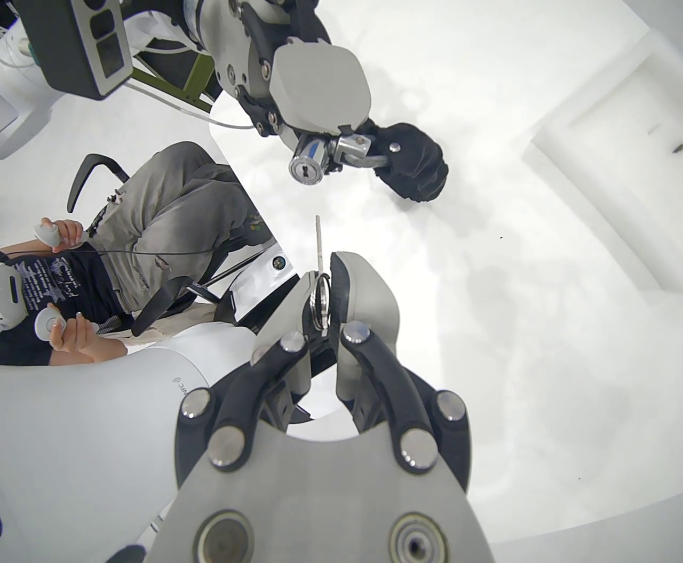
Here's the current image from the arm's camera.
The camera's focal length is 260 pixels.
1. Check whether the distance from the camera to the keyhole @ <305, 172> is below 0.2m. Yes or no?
yes
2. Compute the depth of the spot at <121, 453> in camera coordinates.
It's about 25cm away.
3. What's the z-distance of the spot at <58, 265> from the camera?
It's about 65cm away.
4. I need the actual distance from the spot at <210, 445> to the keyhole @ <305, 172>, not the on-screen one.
Approximately 12cm.
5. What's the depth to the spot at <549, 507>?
It's roughly 36cm from the lens.
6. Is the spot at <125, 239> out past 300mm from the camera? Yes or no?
yes
